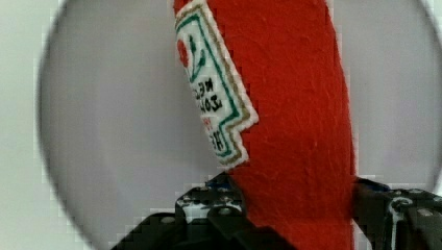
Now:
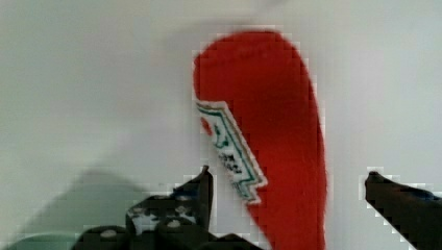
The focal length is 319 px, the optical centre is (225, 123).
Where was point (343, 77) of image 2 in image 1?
out of view
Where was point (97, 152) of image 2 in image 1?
out of view
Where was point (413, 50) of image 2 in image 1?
out of view
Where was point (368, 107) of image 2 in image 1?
out of view
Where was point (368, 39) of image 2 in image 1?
out of view
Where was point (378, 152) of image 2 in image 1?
out of view
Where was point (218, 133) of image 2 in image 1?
moved
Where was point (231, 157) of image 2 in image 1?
moved
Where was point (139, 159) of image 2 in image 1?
out of view
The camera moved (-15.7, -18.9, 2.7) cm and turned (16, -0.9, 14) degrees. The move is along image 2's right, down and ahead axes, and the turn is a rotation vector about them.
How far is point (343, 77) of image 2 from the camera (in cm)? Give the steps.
Match in image 1: out of view, so can't triangulate
Depth: about 20.1 cm
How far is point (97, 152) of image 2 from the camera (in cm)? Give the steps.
Match in image 1: out of view, so can't triangulate
Depth: about 19.8 cm
